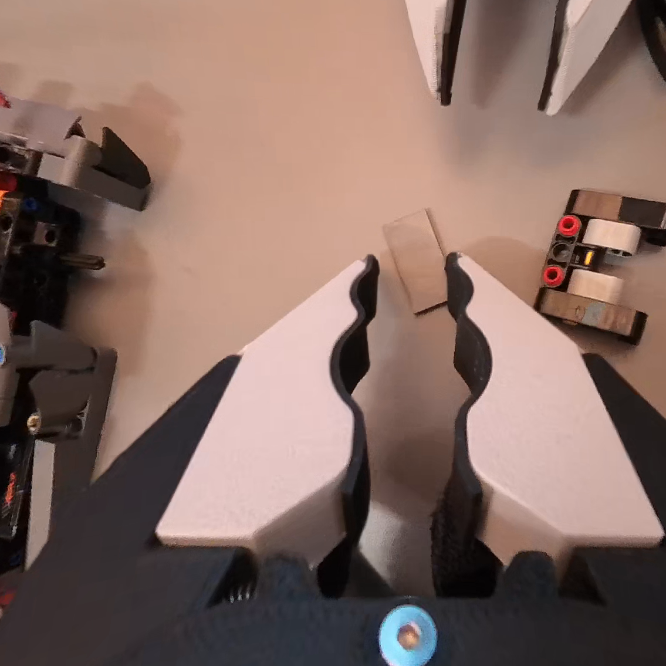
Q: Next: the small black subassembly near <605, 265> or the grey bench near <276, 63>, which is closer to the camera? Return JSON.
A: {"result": "small black subassembly"}
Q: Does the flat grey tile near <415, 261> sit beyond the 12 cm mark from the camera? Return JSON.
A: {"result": true}
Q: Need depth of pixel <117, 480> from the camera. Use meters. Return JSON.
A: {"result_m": 0.078}
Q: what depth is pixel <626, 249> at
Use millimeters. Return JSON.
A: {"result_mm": 121}
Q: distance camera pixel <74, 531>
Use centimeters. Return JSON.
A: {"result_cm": 7.2}
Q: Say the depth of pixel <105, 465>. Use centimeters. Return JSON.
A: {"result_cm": 18.9}
